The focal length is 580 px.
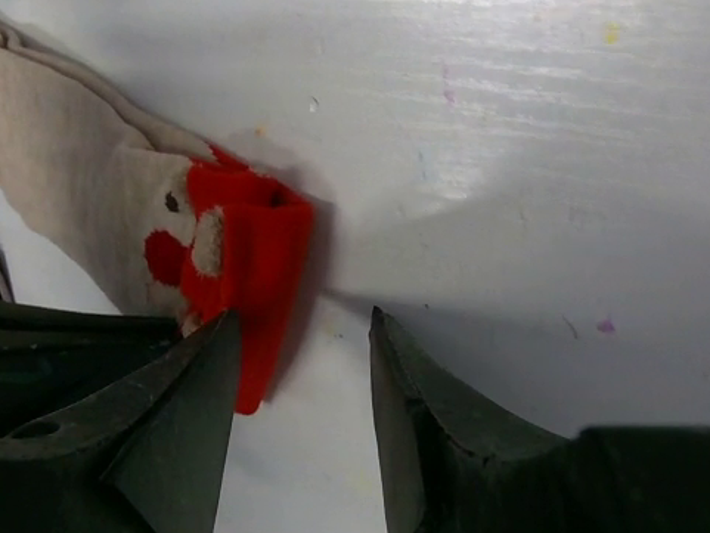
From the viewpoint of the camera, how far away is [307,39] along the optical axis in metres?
0.135

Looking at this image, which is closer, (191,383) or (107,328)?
(191,383)

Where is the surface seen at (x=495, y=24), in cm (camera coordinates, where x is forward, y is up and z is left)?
(10.8, 4.5, -2.6)

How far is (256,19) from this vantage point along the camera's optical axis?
0.143 meters

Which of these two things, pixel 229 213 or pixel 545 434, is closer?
pixel 545 434

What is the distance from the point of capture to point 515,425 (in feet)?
0.264

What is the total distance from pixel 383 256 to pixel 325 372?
4.7cm

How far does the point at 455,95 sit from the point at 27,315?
5.74 inches

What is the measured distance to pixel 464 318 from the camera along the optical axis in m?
0.135

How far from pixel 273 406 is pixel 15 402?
0.079 meters

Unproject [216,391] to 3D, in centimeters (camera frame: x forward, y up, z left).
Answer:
(11.6, -2.5, 2.8)

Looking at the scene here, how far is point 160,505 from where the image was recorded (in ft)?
0.259

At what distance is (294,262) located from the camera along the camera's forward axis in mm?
154

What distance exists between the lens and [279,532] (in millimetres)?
221

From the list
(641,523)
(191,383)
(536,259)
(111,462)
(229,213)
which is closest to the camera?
(641,523)

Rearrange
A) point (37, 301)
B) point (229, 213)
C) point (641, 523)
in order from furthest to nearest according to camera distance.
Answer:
point (37, 301)
point (229, 213)
point (641, 523)

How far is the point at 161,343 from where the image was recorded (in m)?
0.183

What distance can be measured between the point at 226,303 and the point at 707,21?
121 millimetres

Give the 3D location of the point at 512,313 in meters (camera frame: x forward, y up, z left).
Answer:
(0.127, -0.010, -0.034)

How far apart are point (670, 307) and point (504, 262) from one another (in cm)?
3.2

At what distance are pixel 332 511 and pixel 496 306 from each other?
0.106m

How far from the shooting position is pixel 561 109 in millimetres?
106

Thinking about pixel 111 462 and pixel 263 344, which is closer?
pixel 111 462
